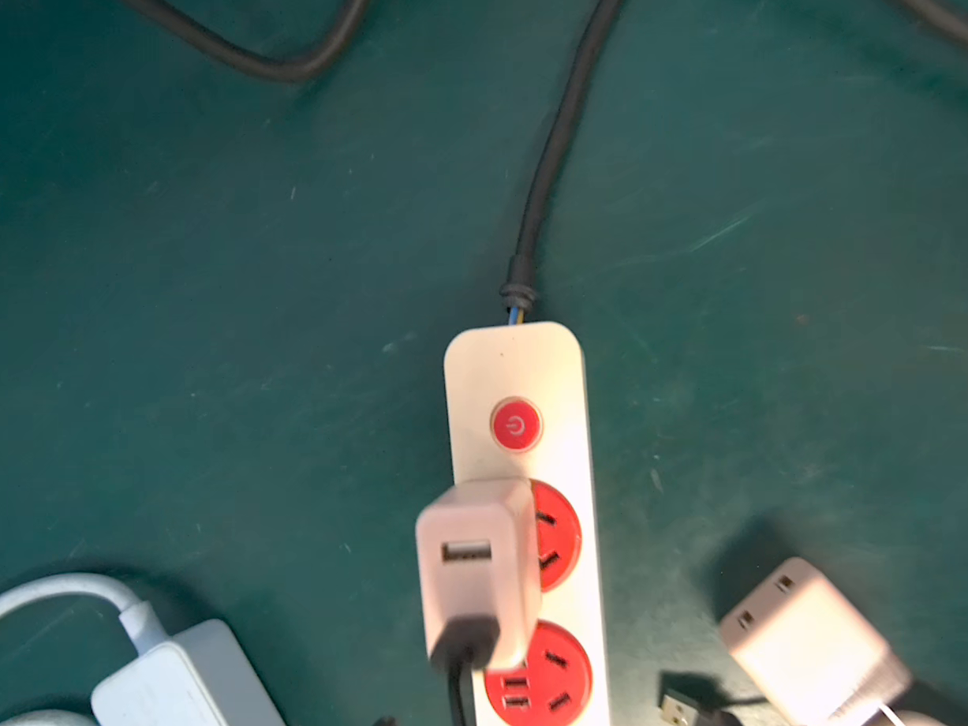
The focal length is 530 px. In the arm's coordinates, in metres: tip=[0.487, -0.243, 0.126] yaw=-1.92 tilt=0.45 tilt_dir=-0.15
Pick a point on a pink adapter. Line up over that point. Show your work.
Pink adapter: pixel (478, 566)
Spot straight below the gripper: (576, 580)
Offset right in the picture ≈ -0.022 m
Offset up in the picture ≈ 0.017 m
Picture right, in the arm's axes = (cos(yaw), sin(yaw)) = (cos(-1.92), sin(-1.92)) = (-0.342, -0.940)
Picture up, in the arm's axes = (-sin(yaw), cos(yaw)) = (0.940, -0.342)
Move = offset right * picture right + offset up * picture up = -0.022 * (-0.342, -0.940) + 0.017 * (0.940, -0.342) = (0.024, 0.015) m
New position = tip + move = (0.487, -0.243) + (0.024, 0.015) = (0.511, -0.228) m
Length of the move = sqrt(0.024^2 + 0.015^2) = 0.028 m
Lined up already (within 0.02 m)? 0.028 >= 0.02, so no
